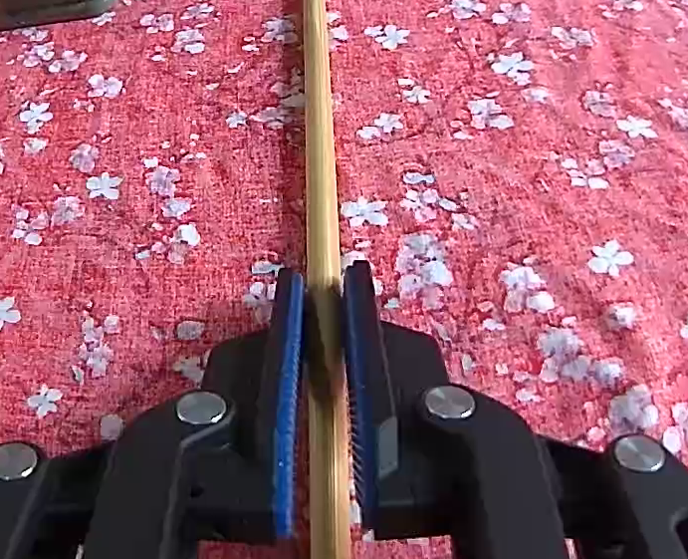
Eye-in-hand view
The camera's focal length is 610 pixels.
Operator: If you measured straight from the spot at (222,517) to the spot at (436,310) with a ruler, what would you get (cm)? Tell me briefly.
Robot: The 3D distance between the spot at (222,517) and the spot at (436,310) comes to 7.5 cm.
Operator: If you measured straight from the spot at (537,34) to the spot at (470,196) with a ruler, what would you get (cm)? Tell me briefly.
Robot: The 3D distance between the spot at (537,34) and the spot at (470,196) comes to 6.5 cm.
Operator: If you measured straight from the spot at (380,511) to the spot at (572,165) with a ruler, what would you get (cm)? Tell me briefly.
Robot: The 3D distance between the spot at (380,511) and the spot at (572,165) comes to 10.8 cm.
